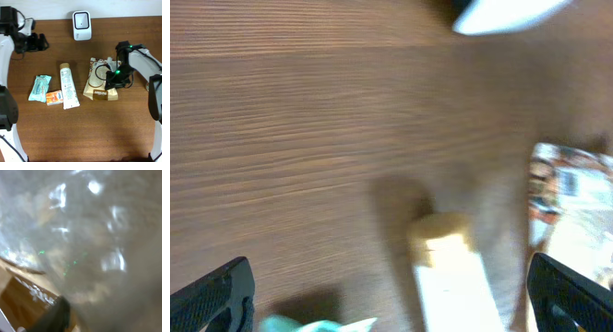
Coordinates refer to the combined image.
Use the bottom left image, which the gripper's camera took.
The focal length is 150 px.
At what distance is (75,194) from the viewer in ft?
0.266

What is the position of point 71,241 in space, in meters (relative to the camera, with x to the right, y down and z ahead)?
(-0.006, -0.007, 0.103)

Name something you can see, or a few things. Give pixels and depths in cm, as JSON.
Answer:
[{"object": "snack bag", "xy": [80, 237], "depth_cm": 9.7}]

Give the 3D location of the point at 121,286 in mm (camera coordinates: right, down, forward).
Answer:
(28, 25, 99)

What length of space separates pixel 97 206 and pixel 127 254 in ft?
0.106

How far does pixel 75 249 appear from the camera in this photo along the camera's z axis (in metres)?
0.105

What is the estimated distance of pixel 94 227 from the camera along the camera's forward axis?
0.087 m

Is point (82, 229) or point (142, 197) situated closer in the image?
point (142, 197)

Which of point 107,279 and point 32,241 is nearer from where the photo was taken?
point 107,279

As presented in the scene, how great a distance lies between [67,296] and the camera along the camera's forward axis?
0.134 m

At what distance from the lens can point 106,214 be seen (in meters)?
0.078

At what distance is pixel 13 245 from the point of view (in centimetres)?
13.8

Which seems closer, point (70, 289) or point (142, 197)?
point (142, 197)

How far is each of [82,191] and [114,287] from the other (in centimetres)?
6.7

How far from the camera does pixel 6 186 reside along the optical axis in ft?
0.344

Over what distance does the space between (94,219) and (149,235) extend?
3.1 centimetres

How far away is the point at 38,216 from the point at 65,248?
0.030 metres

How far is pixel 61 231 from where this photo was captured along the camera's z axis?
0.102 meters
